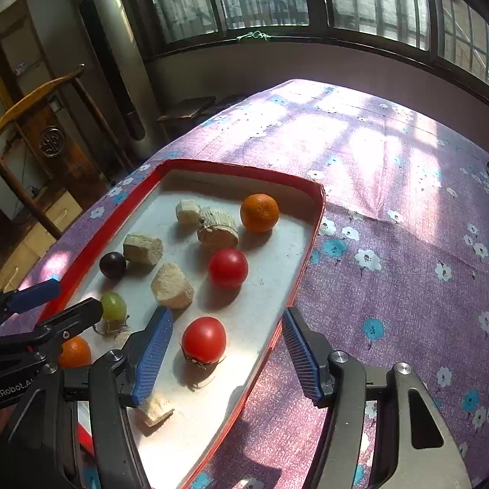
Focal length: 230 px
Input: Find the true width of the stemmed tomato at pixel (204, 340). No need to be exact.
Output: 0.03 m.
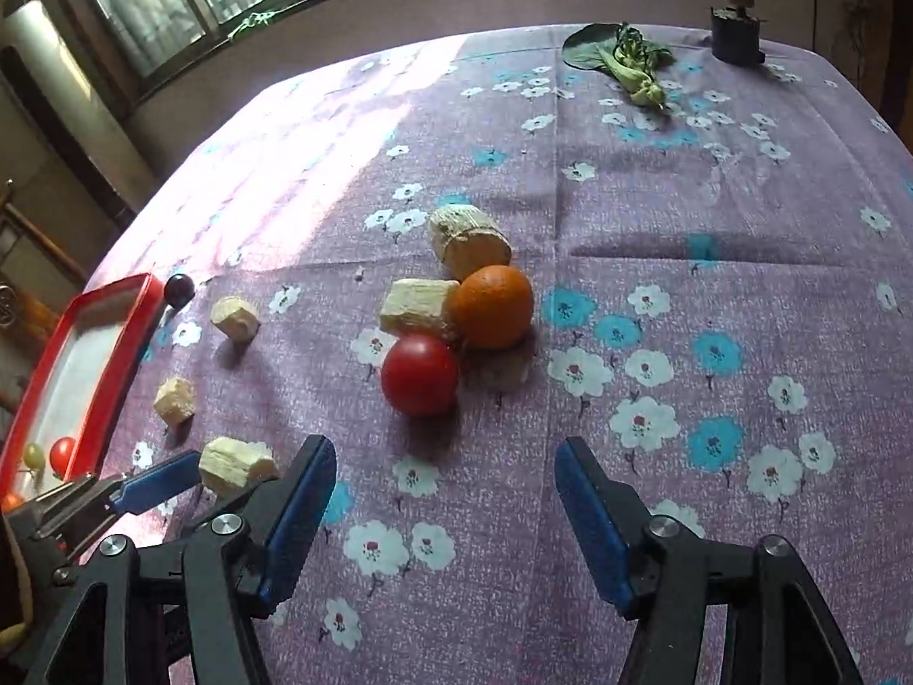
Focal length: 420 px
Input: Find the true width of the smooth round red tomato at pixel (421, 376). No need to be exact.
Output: 0.03 m.
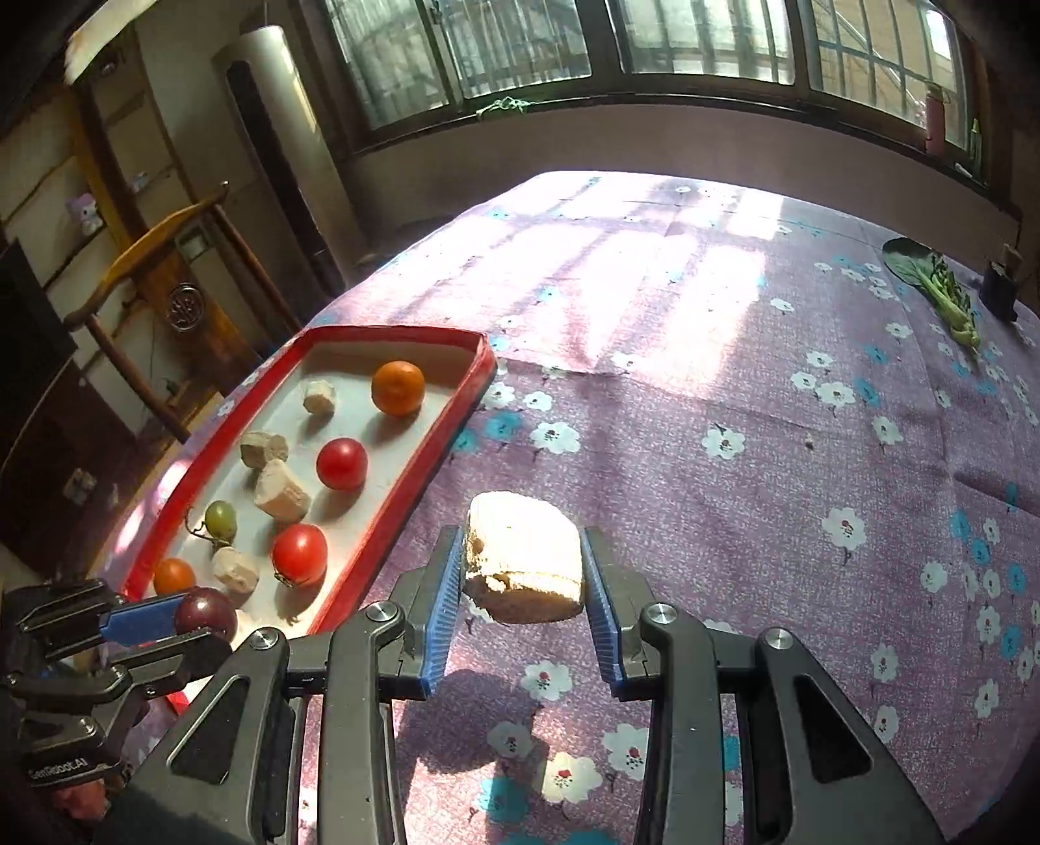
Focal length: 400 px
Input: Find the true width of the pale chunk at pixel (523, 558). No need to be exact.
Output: 0.03 m.
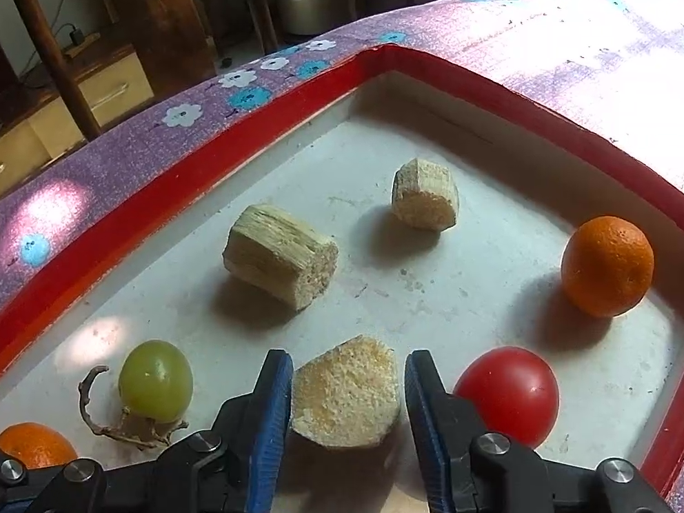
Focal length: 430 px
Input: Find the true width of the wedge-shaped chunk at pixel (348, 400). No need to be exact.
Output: 0.03 m.
